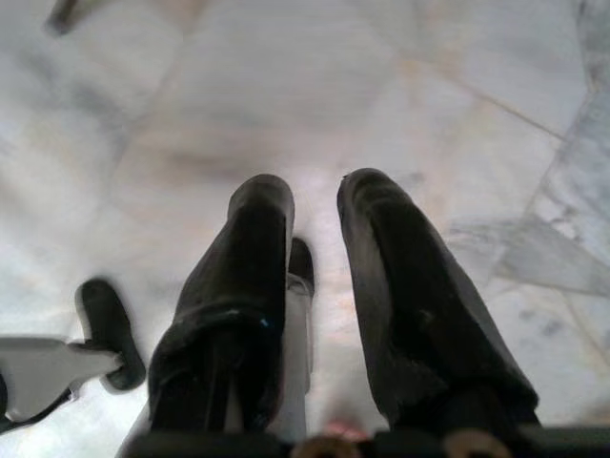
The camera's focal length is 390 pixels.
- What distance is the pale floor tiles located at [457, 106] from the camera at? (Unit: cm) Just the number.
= 65.4
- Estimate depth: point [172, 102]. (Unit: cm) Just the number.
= 67.1
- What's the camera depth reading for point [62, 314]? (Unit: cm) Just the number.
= 69.0
